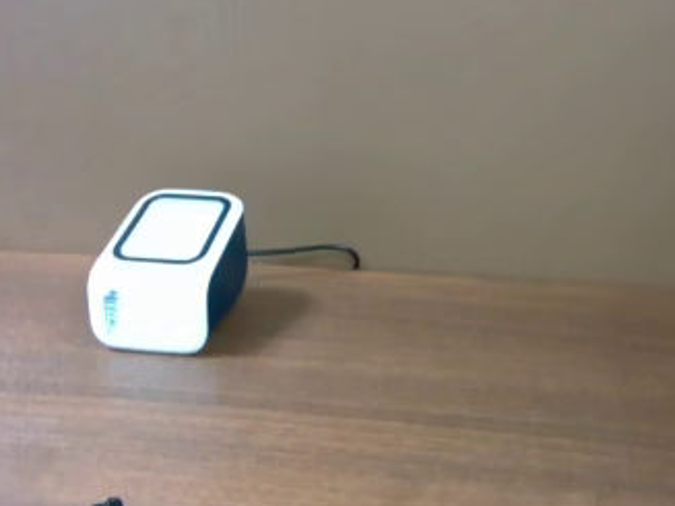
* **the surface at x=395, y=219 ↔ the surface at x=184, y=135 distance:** 20 cm
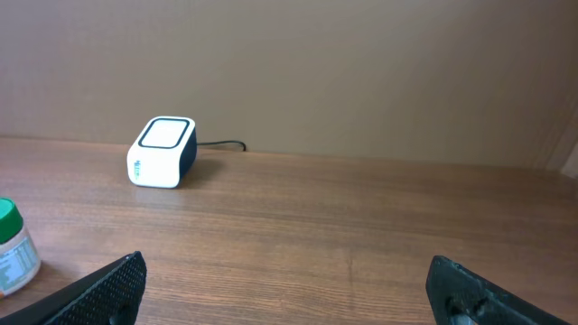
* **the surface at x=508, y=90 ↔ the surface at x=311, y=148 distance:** 40 cm
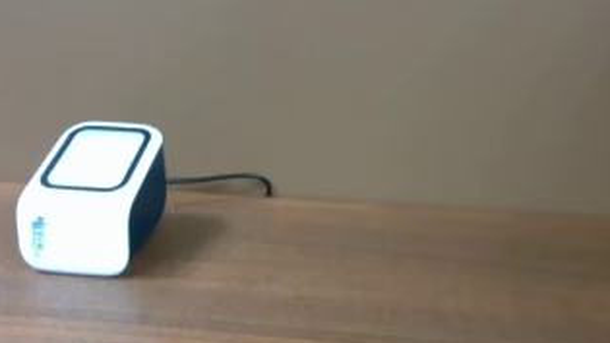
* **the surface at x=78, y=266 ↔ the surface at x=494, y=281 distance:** 33 cm
